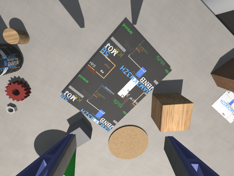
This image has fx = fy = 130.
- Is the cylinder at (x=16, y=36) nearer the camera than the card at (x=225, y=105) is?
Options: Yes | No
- Yes
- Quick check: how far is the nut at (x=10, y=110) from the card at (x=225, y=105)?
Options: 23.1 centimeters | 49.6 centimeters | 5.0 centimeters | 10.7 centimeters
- 49.6 centimeters
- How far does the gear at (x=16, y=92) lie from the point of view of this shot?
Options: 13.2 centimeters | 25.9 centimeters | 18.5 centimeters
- 25.9 centimeters
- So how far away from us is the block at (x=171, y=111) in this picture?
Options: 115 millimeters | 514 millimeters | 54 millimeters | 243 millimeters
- 243 millimeters
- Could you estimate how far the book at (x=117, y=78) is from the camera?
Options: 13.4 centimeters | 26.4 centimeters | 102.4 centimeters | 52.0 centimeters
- 26.4 centimeters
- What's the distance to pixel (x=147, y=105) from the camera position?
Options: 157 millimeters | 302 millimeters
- 302 millimeters
